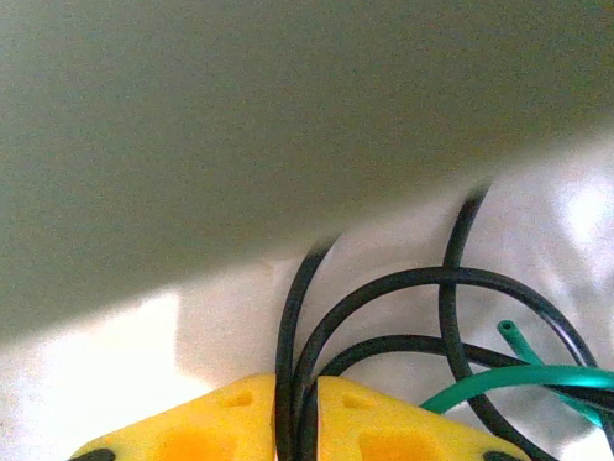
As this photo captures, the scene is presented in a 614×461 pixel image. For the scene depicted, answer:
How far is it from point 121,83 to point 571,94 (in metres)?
0.092

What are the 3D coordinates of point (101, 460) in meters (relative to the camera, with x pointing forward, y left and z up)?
(0.061, 0.026, -0.029)

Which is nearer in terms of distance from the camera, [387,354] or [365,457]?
[365,457]

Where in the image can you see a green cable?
(523,378)

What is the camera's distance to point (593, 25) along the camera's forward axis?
10.4 centimetres

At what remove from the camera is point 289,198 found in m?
0.097

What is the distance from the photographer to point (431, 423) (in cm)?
7.3

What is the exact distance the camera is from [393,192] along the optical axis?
9.9cm

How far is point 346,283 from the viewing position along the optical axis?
0.318 feet

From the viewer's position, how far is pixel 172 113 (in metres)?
0.094

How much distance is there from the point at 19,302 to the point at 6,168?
1.02 inches

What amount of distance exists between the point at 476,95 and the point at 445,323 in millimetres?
47

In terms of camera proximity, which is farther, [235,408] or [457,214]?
[457,214]

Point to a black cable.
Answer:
[285, 331]

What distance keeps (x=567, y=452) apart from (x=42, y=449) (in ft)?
0.334

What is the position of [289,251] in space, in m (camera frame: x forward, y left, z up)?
(0.096, 0.003, -0.004)

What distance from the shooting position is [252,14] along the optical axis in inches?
3.77

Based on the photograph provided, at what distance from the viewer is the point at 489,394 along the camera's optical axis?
0.096 metres

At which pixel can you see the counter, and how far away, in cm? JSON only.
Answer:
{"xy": [216, 319], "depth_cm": 9.5}

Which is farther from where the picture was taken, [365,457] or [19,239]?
[19,239]
